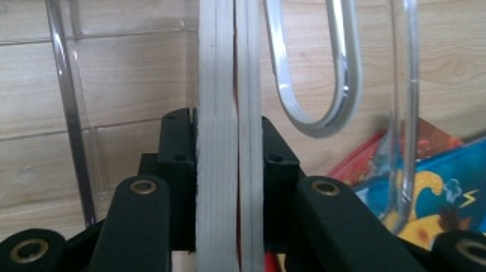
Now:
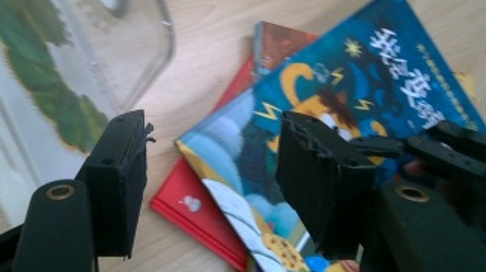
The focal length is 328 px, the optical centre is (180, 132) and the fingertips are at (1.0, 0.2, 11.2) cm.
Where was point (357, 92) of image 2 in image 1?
[484, 223]
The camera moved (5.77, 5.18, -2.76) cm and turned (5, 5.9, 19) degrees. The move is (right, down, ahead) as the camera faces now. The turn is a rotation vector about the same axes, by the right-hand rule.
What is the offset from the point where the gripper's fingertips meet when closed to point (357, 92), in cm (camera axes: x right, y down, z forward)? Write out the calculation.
Same point in image 1: (484, 223)
Lens distortion: small
Corrected for the turn = (484, 223) rotated by (-5, -5.9, -19) degrees = (446, 152)
Parallax in x = 446 - 357 = 89 px
Pixels from centre = 446 - 180 = 266 px
Depth = (focal length · move right - pixels from centre · move ahead) / parallax = (328 · 5.77 - 266 · (-2.76)) / 89 = (1892.56 - (-734.16)) / 89 = 2626.72 / 89 = 29.5 cm
Right of the camera = (x - centre x) · depth / focal length = (357 - 180) · 29.5 / 328 = 15.9 cm
Down from the camera = (y - centre y) · depth / focal length = (92 - 132) · 29.5 / 328 = -3.6 cm
Offset = (right, down, depth) - fingertips = (15.9, -3.6, 29.5) - (1.0, 0.2, 11.2) = (14.9, -3.8, 18.3) cm
Between the fingers? no
